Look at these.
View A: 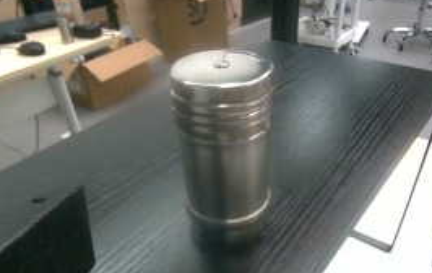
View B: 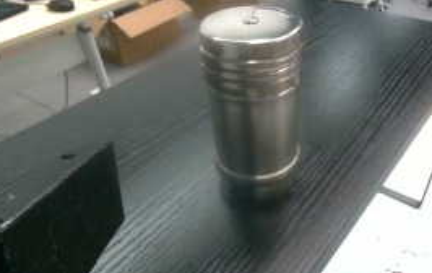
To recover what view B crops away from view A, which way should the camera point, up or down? up
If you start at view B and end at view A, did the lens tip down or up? up
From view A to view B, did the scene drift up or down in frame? up
